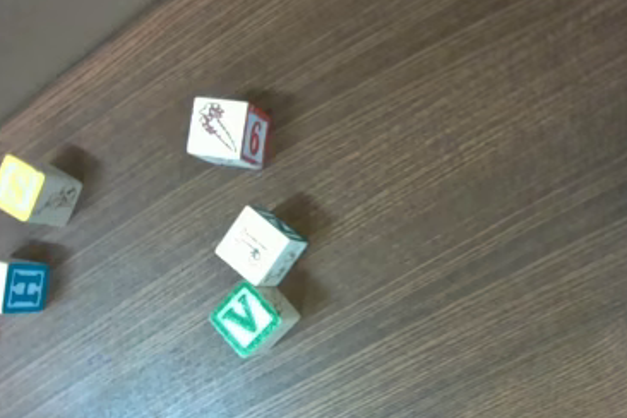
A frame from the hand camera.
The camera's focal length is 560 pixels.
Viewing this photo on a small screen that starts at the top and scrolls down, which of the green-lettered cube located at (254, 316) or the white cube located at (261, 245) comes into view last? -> The green-lettered cube
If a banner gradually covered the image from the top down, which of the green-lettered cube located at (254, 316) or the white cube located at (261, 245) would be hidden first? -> The white cube
